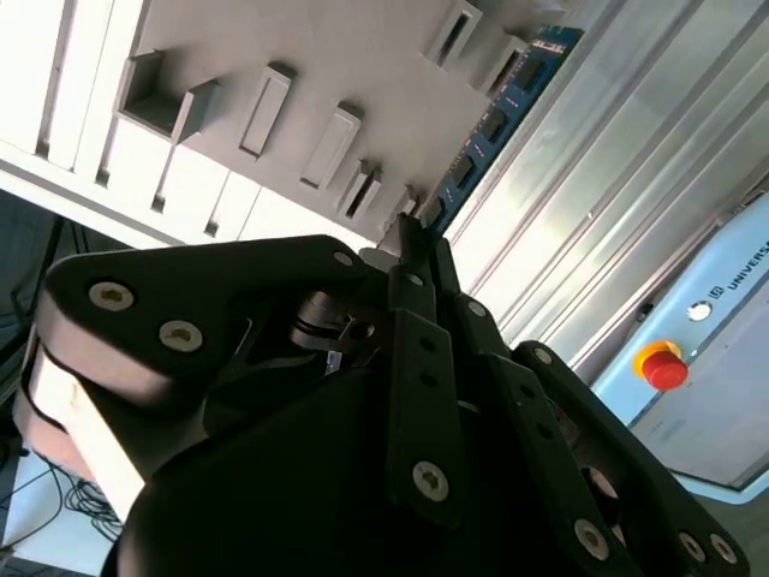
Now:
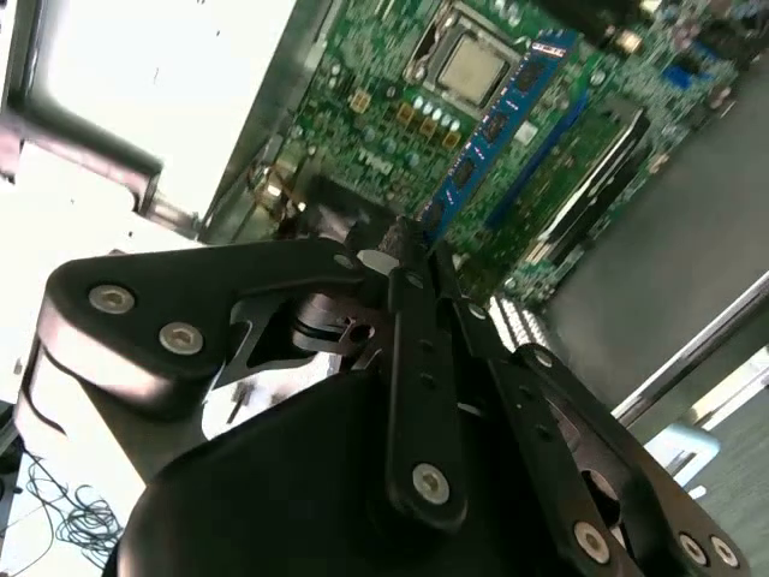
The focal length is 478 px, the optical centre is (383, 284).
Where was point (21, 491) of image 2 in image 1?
[27, 453]
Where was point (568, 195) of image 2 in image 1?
out of view
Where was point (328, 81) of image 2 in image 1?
out of view
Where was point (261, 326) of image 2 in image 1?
on the gripper
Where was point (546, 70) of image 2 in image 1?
moved
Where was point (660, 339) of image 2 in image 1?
out of view
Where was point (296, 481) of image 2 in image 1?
on the gripper
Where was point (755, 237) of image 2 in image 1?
out of view
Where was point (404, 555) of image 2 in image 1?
on the gripper
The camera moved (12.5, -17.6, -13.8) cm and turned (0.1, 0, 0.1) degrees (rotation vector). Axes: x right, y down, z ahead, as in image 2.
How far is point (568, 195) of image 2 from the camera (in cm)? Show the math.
Match in image 1: out of view, so can't triangulate
Depth ≈ 27.8 cm
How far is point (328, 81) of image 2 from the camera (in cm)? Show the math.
Match in image 1: out of view, so can't triangulate
Depth ≈ 31.1 cm
